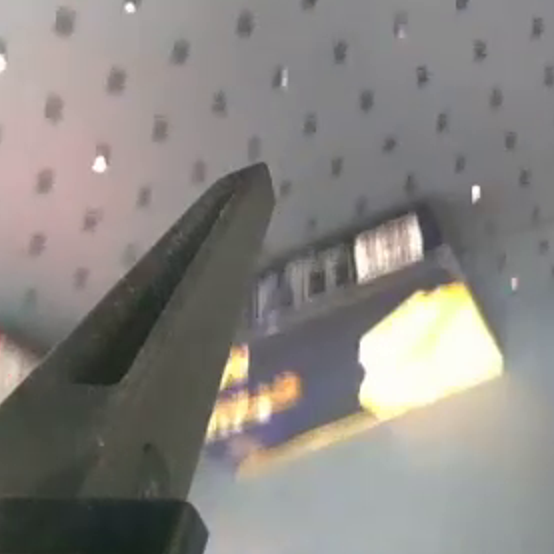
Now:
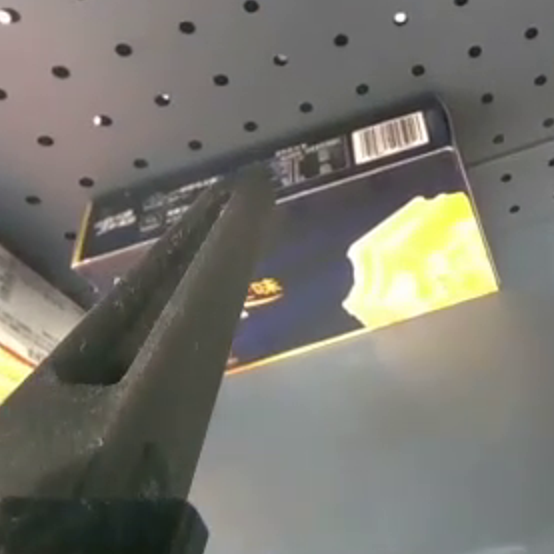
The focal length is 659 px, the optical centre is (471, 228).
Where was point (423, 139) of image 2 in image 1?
[417, 239]
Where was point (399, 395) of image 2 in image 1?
[415, 475]
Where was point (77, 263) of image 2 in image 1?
hidden
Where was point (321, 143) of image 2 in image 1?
[326, 249]
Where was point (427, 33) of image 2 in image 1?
[414, 149]
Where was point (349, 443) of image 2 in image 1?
[371, 524]
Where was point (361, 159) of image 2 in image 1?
[362, 263]
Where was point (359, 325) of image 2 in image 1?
[373, 416]
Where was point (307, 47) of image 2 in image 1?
[307, 172]
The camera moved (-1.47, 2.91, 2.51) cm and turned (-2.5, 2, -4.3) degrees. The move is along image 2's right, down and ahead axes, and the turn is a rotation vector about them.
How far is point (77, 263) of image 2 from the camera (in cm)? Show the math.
Same point in image 1: hidden, so can't triangulate
Estimated depth ≈ 26.7 cm
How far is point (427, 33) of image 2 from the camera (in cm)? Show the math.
Same point in image 1: (414, 149)
Lens distortion: small
With the camera's turn undone = (414, 149) rotated by (2.5, -2, 4.3) degrees = (398, 114)
Disparity in y = 114 - 33 = 81 px
Pixels from centre = 114 - 228 = -114 px
Depth = (focal length × move down - pixels from centre × move ahead) / disparity = (659 × 2.91 - (-114) × 2.51) / 81 = (1917.69 - (-286.14)) / 81 = 2203.83 / 81 = 27.2 cm
